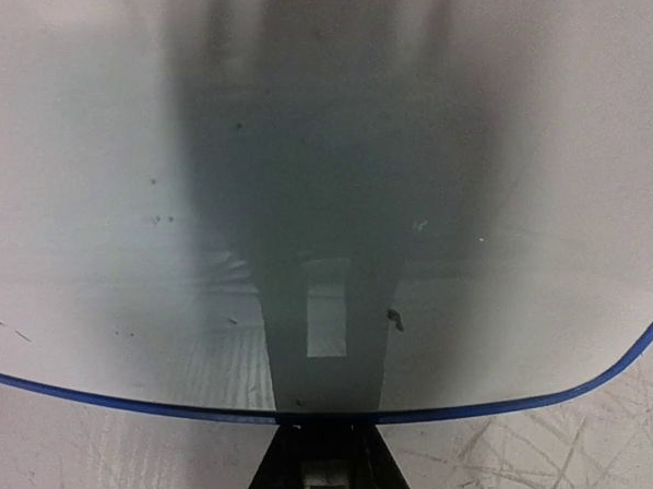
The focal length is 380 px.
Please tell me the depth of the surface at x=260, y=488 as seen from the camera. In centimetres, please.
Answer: Depth: 6.3 centimetres.
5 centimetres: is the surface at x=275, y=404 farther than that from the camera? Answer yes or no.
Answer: Yes
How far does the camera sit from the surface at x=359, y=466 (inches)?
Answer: The depth is 3.1 inches.
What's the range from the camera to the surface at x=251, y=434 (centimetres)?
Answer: It's about 10.9 centimetres away.
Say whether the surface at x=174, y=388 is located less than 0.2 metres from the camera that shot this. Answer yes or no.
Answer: Yes
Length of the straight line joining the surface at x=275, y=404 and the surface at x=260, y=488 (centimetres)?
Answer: Around 4.2 centimetres.
